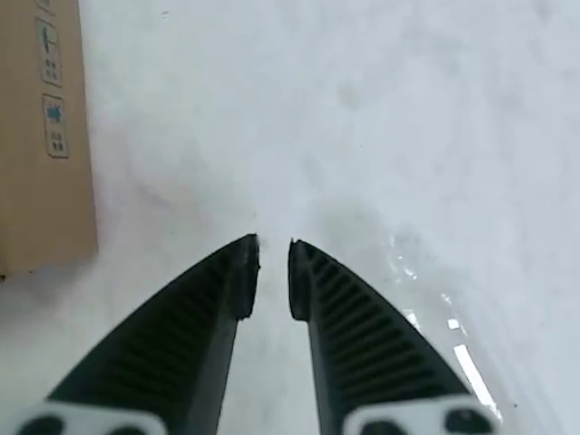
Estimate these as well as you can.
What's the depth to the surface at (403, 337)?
approx. 101 mm

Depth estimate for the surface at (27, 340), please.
approx. 191 mm

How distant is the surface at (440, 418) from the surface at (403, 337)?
approx. 23 mm

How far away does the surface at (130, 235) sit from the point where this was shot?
approx. 187 mm

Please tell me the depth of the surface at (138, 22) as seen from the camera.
approx. 185 mm

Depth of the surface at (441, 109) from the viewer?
approx. 172 mm

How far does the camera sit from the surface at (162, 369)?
approx. 92 mm

